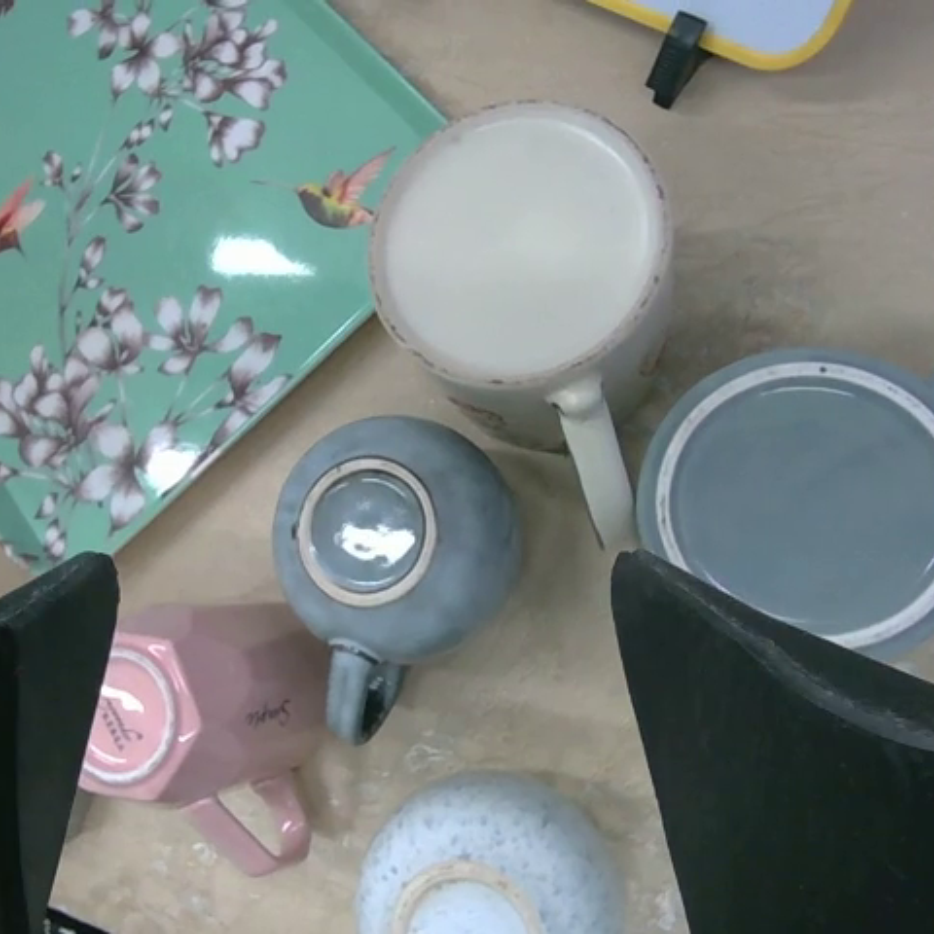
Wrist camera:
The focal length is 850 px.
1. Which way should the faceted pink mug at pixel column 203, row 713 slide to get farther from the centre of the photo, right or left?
left
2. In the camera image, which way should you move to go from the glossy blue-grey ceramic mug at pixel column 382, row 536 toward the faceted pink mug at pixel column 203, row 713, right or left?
left
